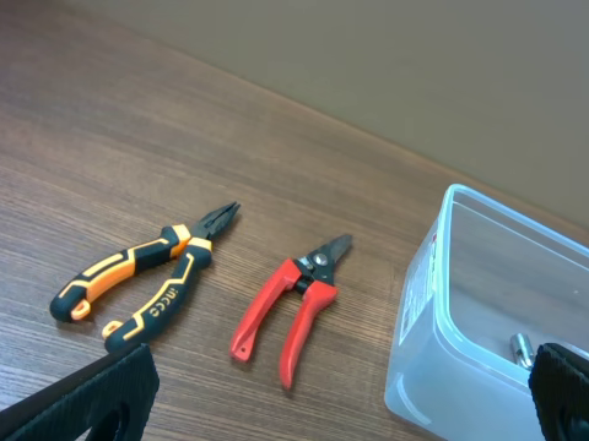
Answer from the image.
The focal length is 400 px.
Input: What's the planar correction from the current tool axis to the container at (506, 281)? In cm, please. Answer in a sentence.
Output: It's 14.7 centimeters right and 13.9 centimeters down in the gripper's frame.
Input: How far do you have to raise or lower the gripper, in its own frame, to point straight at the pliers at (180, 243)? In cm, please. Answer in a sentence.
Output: The up/down move of the end effector in its own frame that lines it up with the pliers at (180, 243) is 6.8 centimeters down.
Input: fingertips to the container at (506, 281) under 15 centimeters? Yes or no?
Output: No
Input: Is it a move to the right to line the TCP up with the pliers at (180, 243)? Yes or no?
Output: No
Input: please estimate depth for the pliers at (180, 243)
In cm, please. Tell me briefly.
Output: Roughly 28.8 centimeters.
